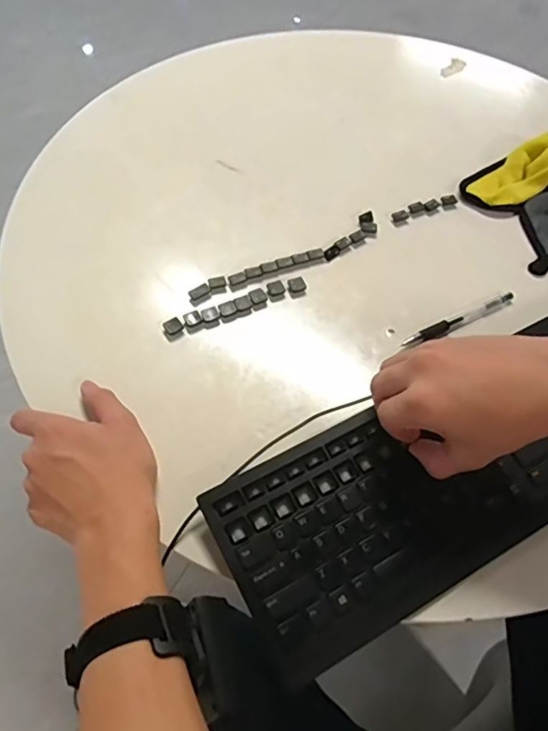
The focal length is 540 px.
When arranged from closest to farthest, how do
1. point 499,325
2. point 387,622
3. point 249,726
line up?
1. point 387,622
2. point 249,726
3. point 499,325

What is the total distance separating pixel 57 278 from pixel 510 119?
597 mm

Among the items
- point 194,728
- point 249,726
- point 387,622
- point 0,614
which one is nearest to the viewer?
point 194,728

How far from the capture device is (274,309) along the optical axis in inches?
20.56

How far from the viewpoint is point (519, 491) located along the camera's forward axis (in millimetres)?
427

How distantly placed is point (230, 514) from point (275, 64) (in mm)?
650

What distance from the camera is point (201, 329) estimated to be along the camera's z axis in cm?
50.6

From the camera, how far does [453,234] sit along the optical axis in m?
0.59

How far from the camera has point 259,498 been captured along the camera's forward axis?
41.0cm

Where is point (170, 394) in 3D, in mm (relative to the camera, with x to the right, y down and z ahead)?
(-90, 26, 475)

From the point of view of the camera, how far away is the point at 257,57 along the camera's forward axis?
0.77 m

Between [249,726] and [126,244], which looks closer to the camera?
[249,726]

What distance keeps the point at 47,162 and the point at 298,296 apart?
13.45 inches

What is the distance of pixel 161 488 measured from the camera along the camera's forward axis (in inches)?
16.99

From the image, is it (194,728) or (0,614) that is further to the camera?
(0,614)

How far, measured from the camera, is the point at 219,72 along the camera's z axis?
744 mm

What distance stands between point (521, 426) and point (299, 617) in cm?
19.7

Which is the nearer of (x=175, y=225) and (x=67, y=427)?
(x=67, y=427)

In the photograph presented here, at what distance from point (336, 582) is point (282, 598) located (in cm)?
4.0

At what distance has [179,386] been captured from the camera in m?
0.48

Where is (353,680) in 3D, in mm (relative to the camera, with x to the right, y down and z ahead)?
(149, 590, 1015)

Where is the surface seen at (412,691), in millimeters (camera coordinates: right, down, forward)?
(257, 604, 1004)

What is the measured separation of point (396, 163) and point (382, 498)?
0.42 meters
